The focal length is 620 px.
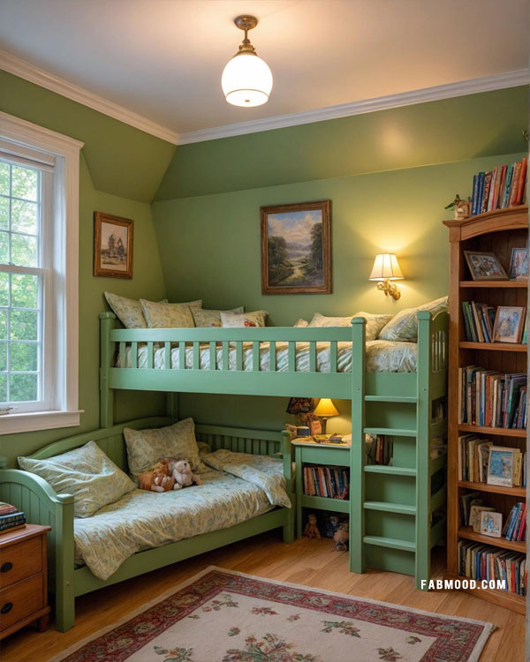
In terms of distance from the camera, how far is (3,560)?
2.63 m

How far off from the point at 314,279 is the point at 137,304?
1.25 m

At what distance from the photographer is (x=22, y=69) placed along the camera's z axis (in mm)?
3320

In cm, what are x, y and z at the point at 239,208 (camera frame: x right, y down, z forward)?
(-19, -91, 464)

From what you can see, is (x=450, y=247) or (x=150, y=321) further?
(x=150, y=321)

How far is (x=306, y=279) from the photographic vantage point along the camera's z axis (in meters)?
4.41

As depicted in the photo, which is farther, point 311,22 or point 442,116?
point 442,116

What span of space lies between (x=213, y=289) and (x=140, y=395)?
980mm

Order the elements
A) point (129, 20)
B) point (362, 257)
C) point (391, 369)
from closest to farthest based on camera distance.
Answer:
point (129, 20) < point (391, 369) < point (362, 257)

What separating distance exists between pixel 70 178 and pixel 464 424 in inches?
109

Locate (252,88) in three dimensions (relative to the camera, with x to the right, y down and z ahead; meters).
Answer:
(-0.05, -1.00, 2.57)

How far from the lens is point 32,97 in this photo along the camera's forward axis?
11.4 ft

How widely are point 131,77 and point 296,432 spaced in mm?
2452

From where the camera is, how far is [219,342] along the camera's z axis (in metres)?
3.95

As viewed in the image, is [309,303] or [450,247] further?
[309,303]

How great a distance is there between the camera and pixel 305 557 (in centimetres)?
370

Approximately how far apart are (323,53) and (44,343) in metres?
2.32

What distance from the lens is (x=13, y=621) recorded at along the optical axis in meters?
2.64

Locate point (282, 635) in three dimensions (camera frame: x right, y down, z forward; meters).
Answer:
(0.08, 1.33, 2.71)

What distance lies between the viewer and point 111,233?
432cm

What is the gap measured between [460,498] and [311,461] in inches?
37.6

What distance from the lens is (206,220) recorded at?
15.6ft

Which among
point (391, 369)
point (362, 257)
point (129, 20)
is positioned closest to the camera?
point (129, 20)
